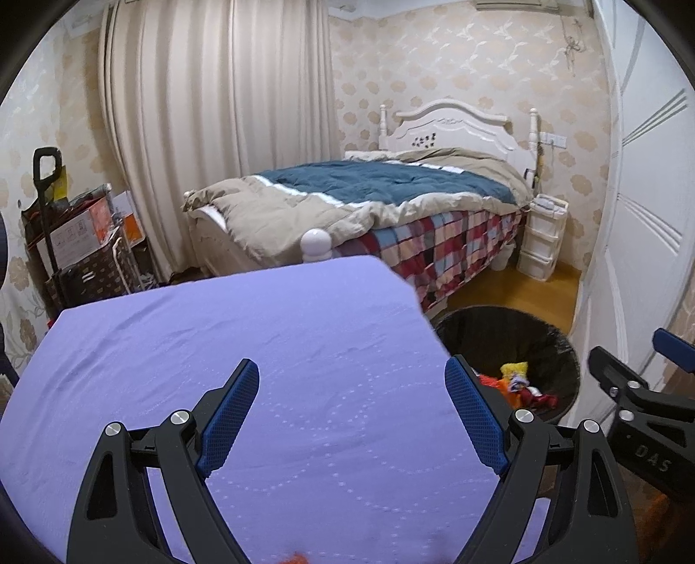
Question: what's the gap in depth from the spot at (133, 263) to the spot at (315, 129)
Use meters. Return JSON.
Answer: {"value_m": 0.83}

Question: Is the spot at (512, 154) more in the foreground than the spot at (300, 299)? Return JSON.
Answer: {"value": false}

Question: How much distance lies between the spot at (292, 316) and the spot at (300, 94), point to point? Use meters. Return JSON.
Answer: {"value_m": 2.36}

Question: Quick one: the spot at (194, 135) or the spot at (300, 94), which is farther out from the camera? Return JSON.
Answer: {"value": "spot at (300, 94)"}

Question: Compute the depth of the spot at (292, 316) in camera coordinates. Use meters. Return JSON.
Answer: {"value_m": 0.35}

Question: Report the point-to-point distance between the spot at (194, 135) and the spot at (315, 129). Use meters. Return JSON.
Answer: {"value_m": 1.11}

